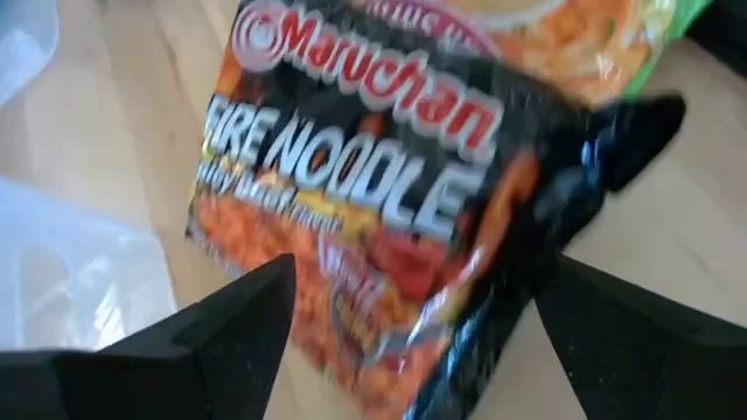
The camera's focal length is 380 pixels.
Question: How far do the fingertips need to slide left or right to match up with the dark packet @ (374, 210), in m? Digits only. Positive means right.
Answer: -0.011

